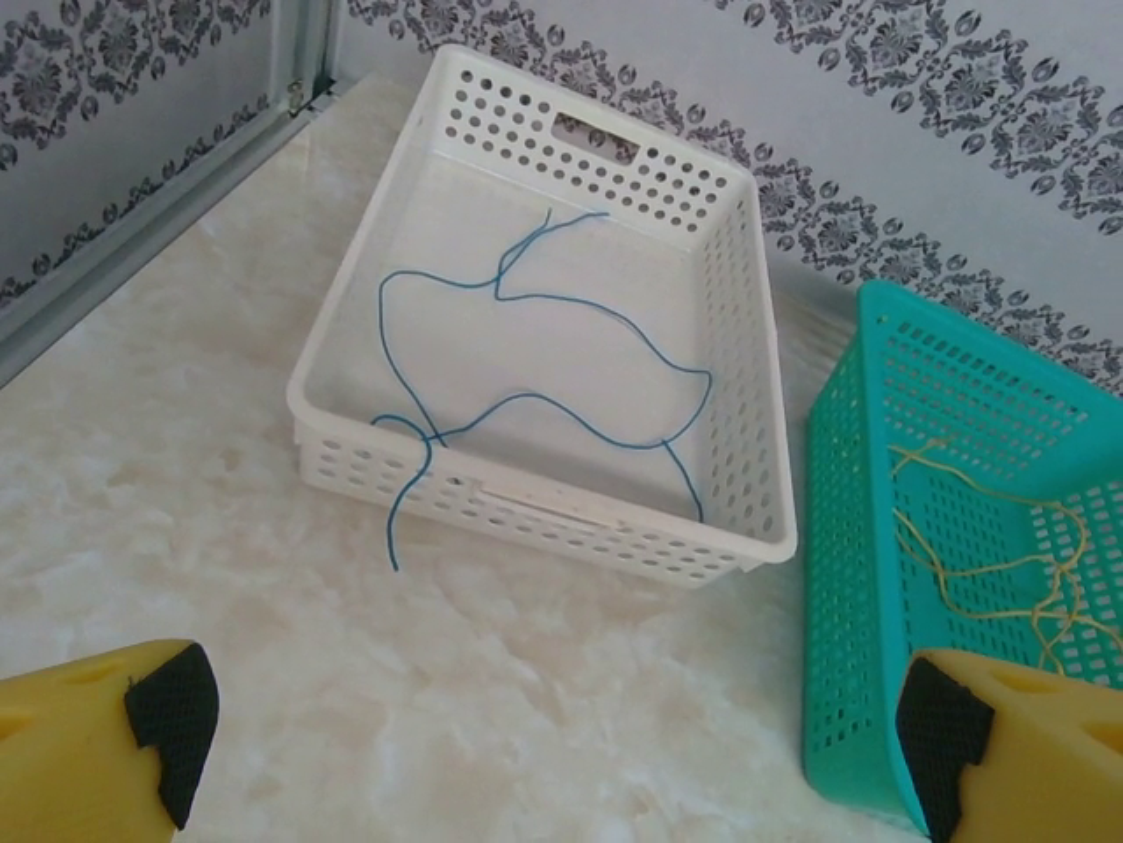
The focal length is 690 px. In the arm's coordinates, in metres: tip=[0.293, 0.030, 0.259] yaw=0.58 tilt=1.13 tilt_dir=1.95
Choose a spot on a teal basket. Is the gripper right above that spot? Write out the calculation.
Teal basket: at (862, 580)
Going straight down, the gripper lands: below the image
Gap right in the image: about 0.238 m
Gap up in the image: about 0.120 m
Image right, in the arm's axes = (cos(yaw), sin(yaw)) = (cos(0.58), sin(0.58)) = (0.836, 0.548)
Image up, in the arm's axes = (-sin(yaw), cos(yaw)) = (-0.548, 0.836)
Move = gap right * image right + gap up * image up = 0.238 * (0.836, 0.548) + 0.120 * (-0.548, 0.836) = (0.133, 0.231) m
Target = tip + move = (0.293, 0.030) + (0.133, 0.231) = (0.426, 0.261) m
Length of the move = sqrt(0.133^2 + 0.231^2) = 0.267 m
Lined up (within 0.02 m)? 0.267 >= 0.02, so no
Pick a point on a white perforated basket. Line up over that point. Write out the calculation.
White perforated basket: at (527, 510)
Going straight down, the gripper lands: below the image
Gap right in the image: about 0.064 m
Gap up in the image: about 0.142 m
Image right, in the arm's axes = (cos(yaw), sin(yaw)) = (cos(0.58), sin(0.58)) = (0.836, 0.548)
Image up, in the arm's axes = (-sin(yaw), cos(yaw)) = (-0.548, 0.836)
Move = gap right * image right + gap up * image up = 0.064 * (0.836, 0.548) + 0.142 * (-0.548, 0.836) = (-0.024, 0.154) m
Target = tip + move = (0.293, 0.030) + (-0.024, 0.154) = (0.269, 0.184) m
Length of the move = sqrt((-0.024)^2 + 0.154^2) = 0.156 m
Lined up before moving (within 0.02 m)? 0.156 >= 0.02, so no
